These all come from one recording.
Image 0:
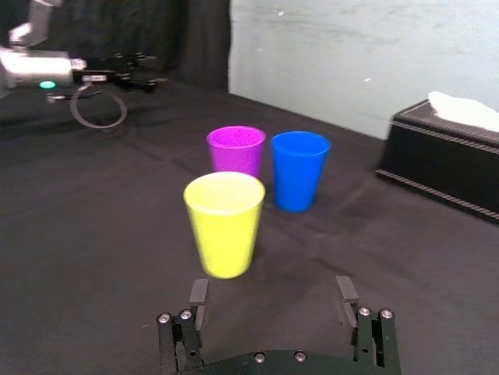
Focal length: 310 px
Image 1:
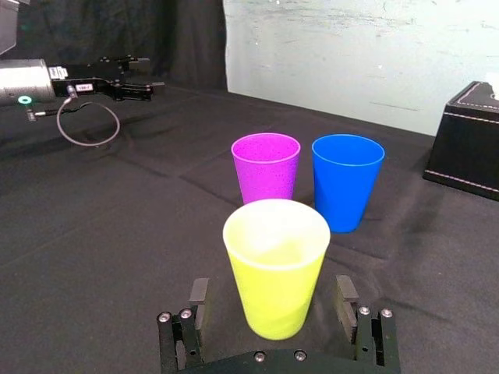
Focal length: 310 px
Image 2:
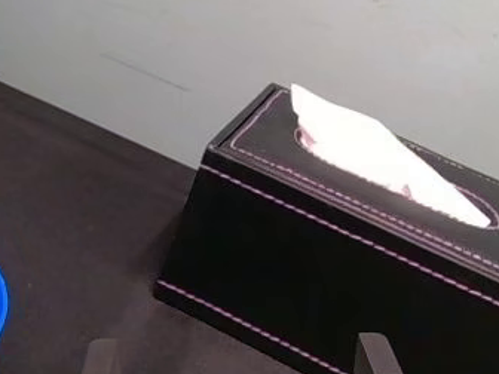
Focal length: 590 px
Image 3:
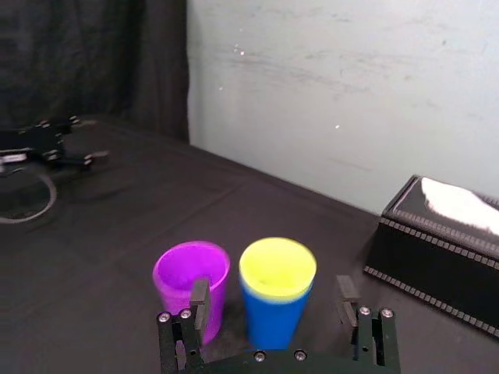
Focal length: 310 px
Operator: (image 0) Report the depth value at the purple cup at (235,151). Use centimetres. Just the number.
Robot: 33.1
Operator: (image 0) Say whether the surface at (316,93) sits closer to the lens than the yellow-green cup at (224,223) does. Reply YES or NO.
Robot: NO
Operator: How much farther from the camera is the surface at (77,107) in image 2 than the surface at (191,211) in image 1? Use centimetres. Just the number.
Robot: 40.3
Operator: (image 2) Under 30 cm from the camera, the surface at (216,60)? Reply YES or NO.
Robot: NO
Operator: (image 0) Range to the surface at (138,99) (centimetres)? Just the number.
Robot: 74.6
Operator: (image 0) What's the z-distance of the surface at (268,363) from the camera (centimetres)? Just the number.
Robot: 11.6
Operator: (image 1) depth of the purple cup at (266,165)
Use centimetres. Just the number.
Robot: 25.9
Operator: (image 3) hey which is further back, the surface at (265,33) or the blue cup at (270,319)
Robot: surface at (265,33)
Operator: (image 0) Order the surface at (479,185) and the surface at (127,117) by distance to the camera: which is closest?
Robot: surface at (479,185)
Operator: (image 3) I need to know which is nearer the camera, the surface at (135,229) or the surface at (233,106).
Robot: surface at (135,229)
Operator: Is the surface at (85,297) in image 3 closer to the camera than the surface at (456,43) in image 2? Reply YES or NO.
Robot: YES
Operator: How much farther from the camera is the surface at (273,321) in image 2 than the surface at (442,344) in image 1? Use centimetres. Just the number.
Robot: 9.2
